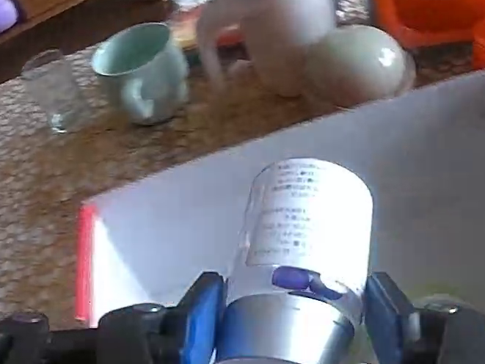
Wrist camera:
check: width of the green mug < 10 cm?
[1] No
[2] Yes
[2]
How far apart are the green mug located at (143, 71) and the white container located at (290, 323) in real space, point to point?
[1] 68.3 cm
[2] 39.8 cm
[2]
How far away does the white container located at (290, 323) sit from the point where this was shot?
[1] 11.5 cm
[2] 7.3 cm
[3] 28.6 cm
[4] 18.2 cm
[1]
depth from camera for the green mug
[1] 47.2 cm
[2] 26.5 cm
[1]
